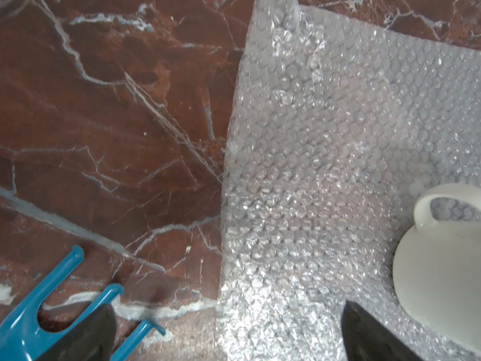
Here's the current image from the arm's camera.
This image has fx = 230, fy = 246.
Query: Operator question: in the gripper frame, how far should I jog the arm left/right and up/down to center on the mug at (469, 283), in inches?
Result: right by 5.9, down by 1.1
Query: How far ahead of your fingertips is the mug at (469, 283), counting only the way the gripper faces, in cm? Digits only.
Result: 3.9
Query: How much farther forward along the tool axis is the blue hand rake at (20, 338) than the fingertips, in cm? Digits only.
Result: 2.2
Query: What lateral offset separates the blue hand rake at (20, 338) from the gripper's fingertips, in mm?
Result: left by 124
